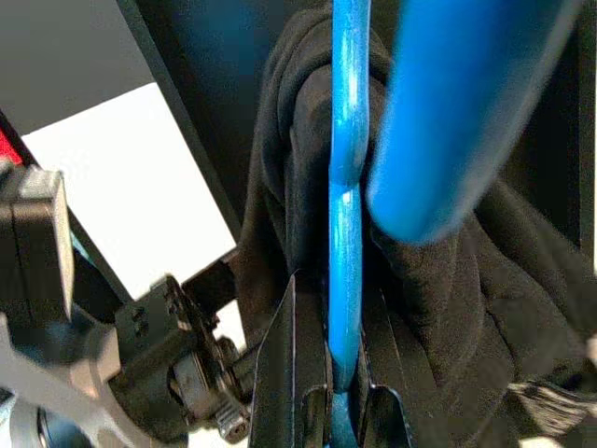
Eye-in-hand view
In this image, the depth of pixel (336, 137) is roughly 0.065 meters.
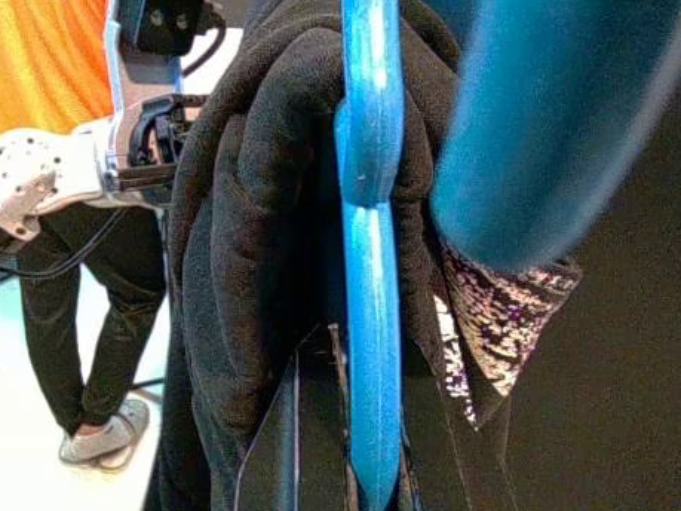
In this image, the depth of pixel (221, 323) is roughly 0.095 meters.
